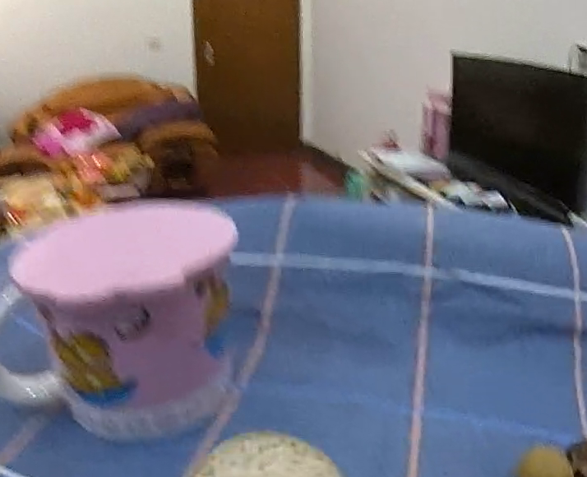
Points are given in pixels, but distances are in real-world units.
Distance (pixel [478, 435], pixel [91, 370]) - 0.173 meters
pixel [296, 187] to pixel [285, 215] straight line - 3.243 meters
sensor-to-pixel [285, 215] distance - 0.325 meters
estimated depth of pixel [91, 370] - 0.189 meters
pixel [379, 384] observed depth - 0.241 meters
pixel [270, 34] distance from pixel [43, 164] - 2.185 meters
